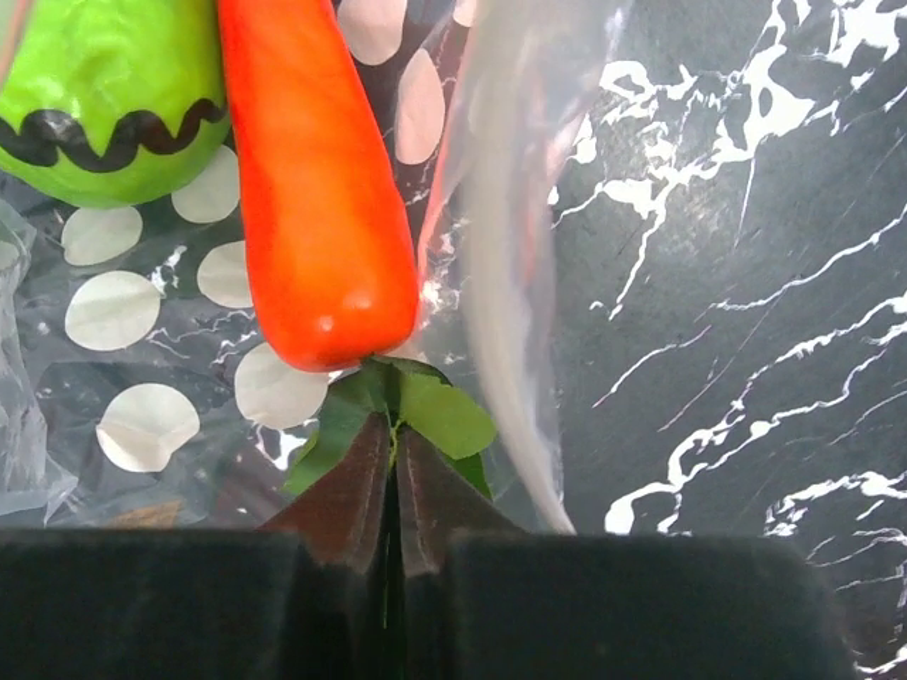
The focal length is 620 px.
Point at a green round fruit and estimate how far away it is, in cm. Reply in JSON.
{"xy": [105, 131], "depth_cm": 15.8}
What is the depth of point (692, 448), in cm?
25.6
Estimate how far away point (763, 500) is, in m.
0.26
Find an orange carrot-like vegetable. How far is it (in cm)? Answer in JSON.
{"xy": [330, 265], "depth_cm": 14.6}
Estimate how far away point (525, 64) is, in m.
0.21
